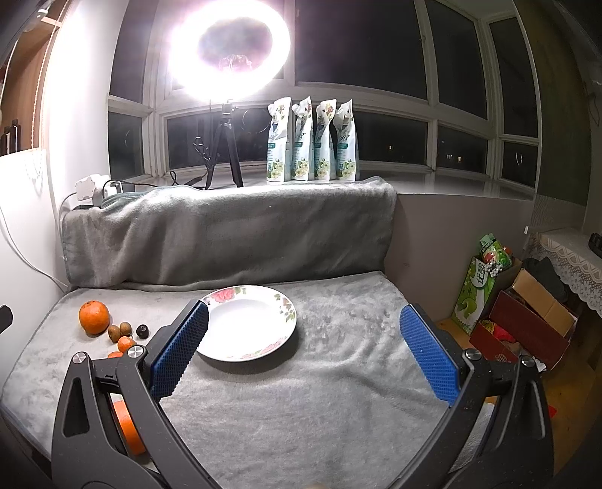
Operator: Which is closest to the camera between the surface at <295, 366> and the surface at <302, 136>? Tell me briefly.
Robot: The surface at <295, 366>, I think.
Operator: If you measured straight from the surface at <150, 214> to the surface at <400, 358> with a ruler, what would you get? Answer in cm. Round it. Tell me briefly.
Robot: Roughly 51 cm in a straight line.
Operator: Which of the surface at <400, 358> and the surface at <191, 284> is at the greater distance from the camera? Answer in a sentence.
Robot: The surface at <191, 284> is deeper.
Operator: How far is the surface at <158, 78> from me, looking through this camera? Answer in cm. Round it. Tell me briefly.
Robot: 83 cm from the camera.
Operator: Compute the norm of the vector from the surface at <295, 366> to the surface at <486, 271>. Answer in cm. Round it. Tell me briefly.
Robot: Roughly 61 cm.
Operator: The surface at <150, 214> — depth? Answer in cm. Round it. Tell me briefly.
Robot: 40 cm, roughly.
Operator: Distance of the surface at <158, 78> relative to the surface at <302, 136>? Answer in cm. Round it. Tell me briefly.
Robot: Around 99 cm, point to point.
